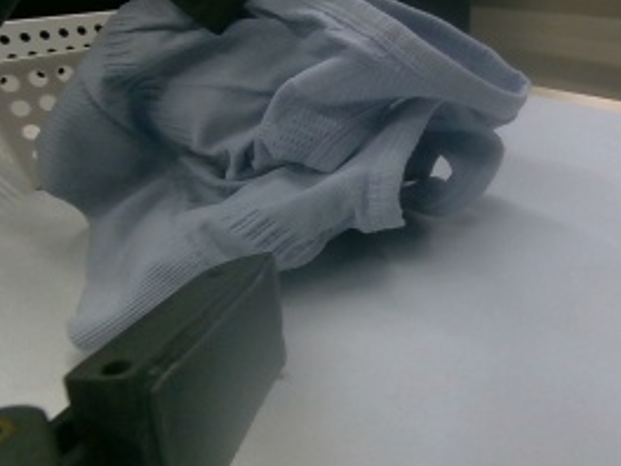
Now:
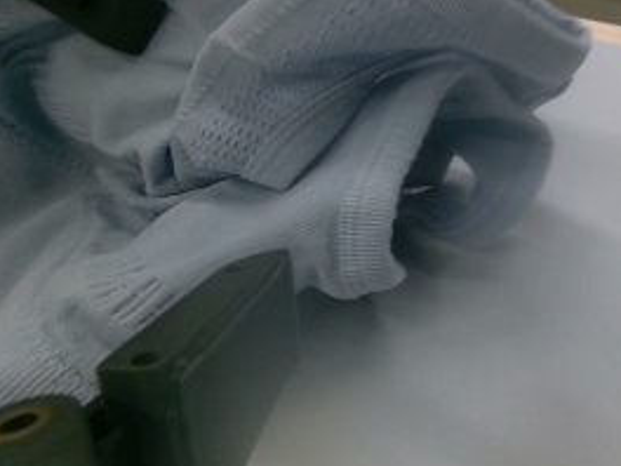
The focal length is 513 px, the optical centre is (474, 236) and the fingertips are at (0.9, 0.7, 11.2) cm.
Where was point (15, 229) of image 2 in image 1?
[124, 200]
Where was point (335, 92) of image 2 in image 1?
[363, 116]
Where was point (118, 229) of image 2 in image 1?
[201, 201]
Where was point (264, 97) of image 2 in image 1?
[320, 117]
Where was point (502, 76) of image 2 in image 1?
[470, 109]
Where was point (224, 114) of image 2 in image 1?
[295, 126]
